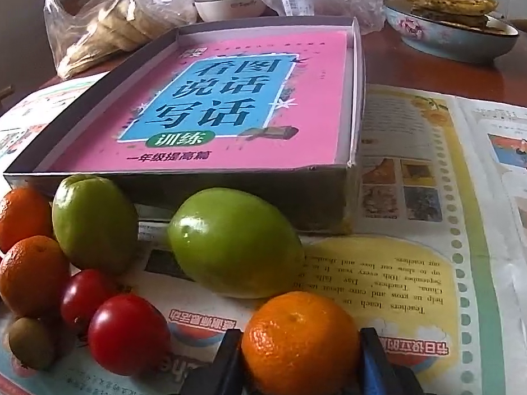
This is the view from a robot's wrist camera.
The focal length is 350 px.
<question>The green fruit located at 233,242 — how wide is it in reality?</question>
<answer>I'd put it at 5.3 cm.</answer>
<question>Measure how far the green fruit located at 233,242 and the small orange located at 33,272 are from each other.</question>
<answer>The distance is about 9.3 cm.</answer>
<question>Give me the range from the camera to the green fruit located at 233,242.</question>
<answer>Roughly 11.7 cm.</answer>
<question>How far does the small orange located at 33,272 lie from the point of view of this shot?</question>
<answer>Maybe 11.6 cm.</answer>
